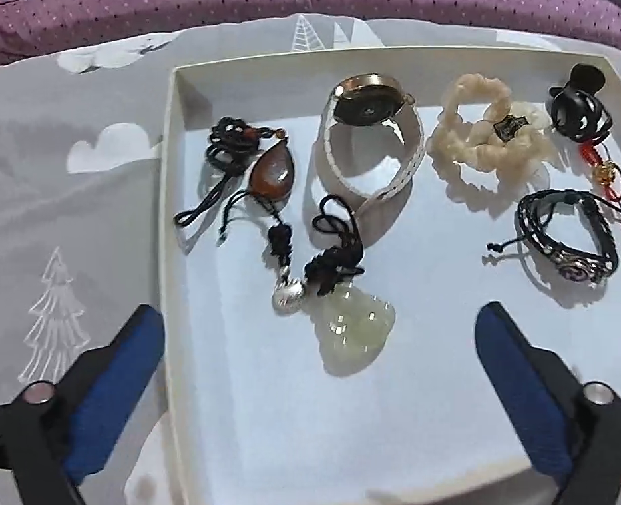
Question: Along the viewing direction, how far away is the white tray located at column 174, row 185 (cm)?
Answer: approx. 20 cm

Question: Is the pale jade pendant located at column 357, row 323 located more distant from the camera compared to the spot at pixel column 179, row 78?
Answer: no

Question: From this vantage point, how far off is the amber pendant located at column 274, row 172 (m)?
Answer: approx. 0.21 m

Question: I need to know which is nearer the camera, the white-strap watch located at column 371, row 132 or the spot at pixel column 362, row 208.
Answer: the spot at pixel column 362, row 208

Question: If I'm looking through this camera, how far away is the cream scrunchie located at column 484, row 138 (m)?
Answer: approx. 0.23 m

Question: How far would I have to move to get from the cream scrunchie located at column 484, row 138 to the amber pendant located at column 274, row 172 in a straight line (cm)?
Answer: approx. 13 cm

